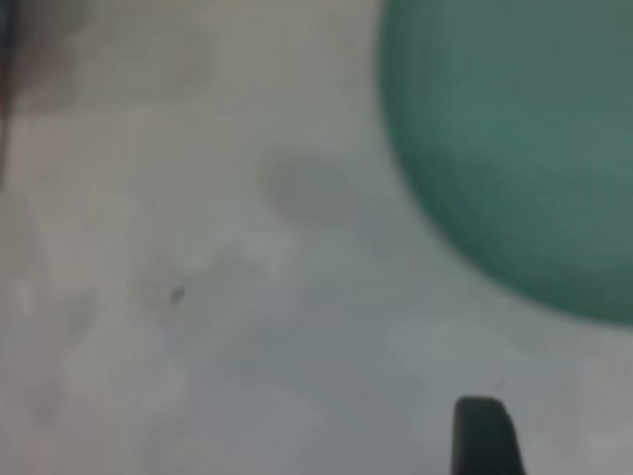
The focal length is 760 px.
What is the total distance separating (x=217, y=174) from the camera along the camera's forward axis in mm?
361

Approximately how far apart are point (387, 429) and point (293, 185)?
0.11 meters

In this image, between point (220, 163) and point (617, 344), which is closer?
point (617, 344)

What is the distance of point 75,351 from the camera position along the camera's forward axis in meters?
0.40

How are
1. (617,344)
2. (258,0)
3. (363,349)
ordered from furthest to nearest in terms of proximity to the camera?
1. (258,0)
2. (363,349)
3. (617,344)

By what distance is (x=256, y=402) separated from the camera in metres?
0.34

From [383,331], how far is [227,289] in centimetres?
8.1

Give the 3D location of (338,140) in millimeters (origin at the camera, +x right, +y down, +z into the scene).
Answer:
(9, -42, 330)

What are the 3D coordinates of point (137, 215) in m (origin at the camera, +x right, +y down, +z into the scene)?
(-0.089, -0.011, 0.385)

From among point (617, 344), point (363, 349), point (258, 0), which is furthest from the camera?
point (258, 0)

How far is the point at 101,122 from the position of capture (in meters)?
0.40

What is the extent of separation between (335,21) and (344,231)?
3.61 inches

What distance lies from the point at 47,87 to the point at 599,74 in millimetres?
290

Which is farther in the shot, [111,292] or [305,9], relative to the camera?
[111,292]

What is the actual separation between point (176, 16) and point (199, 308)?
0.14 meters

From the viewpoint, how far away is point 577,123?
10.82 inches

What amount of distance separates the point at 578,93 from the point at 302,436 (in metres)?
0.18

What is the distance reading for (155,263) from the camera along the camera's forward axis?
376 mm

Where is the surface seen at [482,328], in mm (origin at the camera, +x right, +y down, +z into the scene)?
(64, 35, 290)

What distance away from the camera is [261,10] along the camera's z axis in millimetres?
356

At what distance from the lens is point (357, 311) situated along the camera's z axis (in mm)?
318

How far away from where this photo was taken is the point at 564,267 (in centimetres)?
26.9
